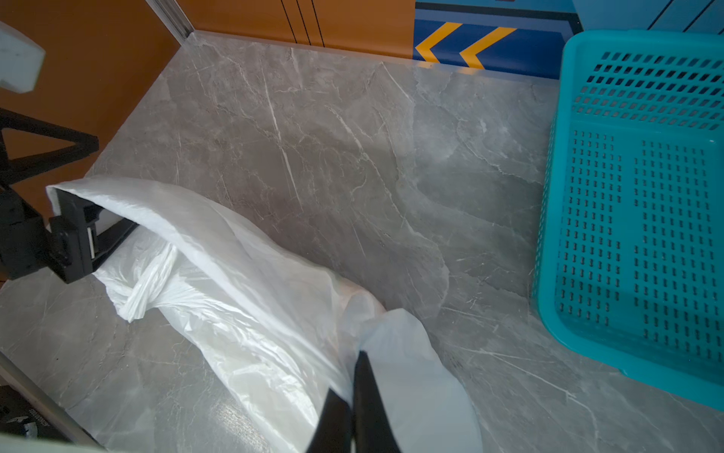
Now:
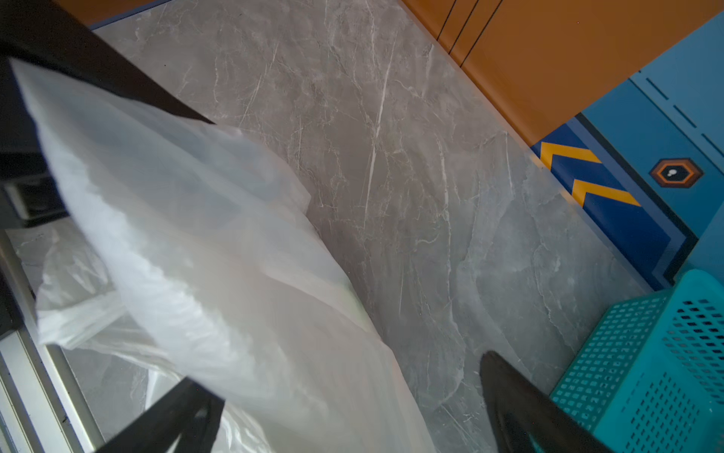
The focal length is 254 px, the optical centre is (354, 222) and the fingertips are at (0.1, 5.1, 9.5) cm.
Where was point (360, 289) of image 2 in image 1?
[323, 260]
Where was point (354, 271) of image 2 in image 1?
[311, 249]
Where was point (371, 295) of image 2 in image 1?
[334, 258]
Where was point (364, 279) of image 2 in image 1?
[322, 250]
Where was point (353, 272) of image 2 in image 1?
[310, 251]
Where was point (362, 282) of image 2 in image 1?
[322, 253]
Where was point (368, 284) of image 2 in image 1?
[327, 251]
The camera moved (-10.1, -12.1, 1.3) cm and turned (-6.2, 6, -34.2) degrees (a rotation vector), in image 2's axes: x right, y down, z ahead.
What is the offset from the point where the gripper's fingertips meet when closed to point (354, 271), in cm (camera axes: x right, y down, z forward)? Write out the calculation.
In image 1: (311, 249)
Lens distortion: small
With the camera's turn undone = (311, 249) rotated by (6.2, -6, 34.2) degrees = (285, 186)
Shift in y = 186 - 271 = -85 px
Pixels from centre = 186 - 222 = -36 px
Depth = (focal length · move down - pixels from centre · move ahead) / shift = (254 · (-12.1) - (-36) · 1.3) / (-85) = (-3073.4 - (-46.8)) / (-85) = -3026.6 / (-85) = 35.6 cm
Right of the camera ≈ 0.0 cm
Down from the camera ≈ 6.4 cm
Offset = (right, down, depth) - fingertips = (0.0, 6.4, 35.6) - (0.1, 5.1, 9.5) = (-0.1, 1.3, 26.1) cm
Between the fingers? no
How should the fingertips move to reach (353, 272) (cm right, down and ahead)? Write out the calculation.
In image 1: (310, 251)
Lens distortion: small
With the camera's turn undone = (310, 251) rotated by (6.2, -6, 34.2) degrees = (283, 187)
Shift in y = 187 - 272 = -85 px
Pixels from centre = 187 - 222 = -35 px
Depth = (focal length · move down - pixels from centre · move ahead) / shift = (254 · (-12.1) - (-35) · 1.3) / (-85) = (-3073.4 - (-45.5)) / (-85) = -3027.9 / (-85) = 35.6 cm
Right of the camera ≈ -0.2 cm
Down from the camera ≈ 6.5 cm
Offset = (right, down, depth) - fingertips = (-0.2, 6.5, 35.6) - (0.1, 5.1, 9.5) = (-0.3, 1.4, 26.1) cm
Between the fingers? no
